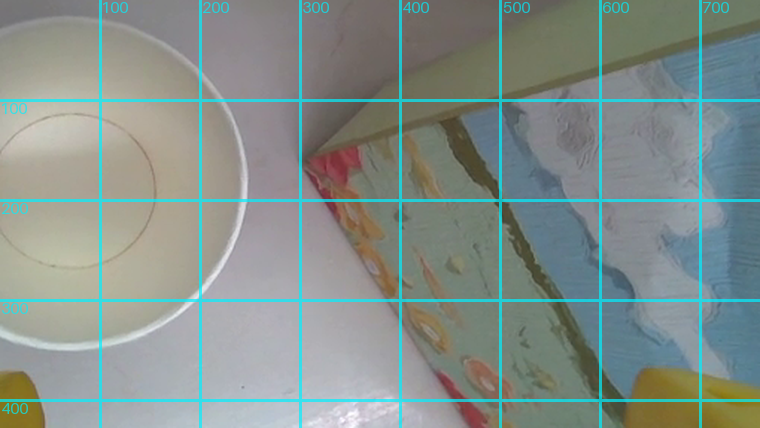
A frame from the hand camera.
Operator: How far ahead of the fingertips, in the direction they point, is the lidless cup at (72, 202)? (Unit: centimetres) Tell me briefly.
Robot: 13.7 cm forward.
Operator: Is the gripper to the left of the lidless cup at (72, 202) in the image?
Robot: No.
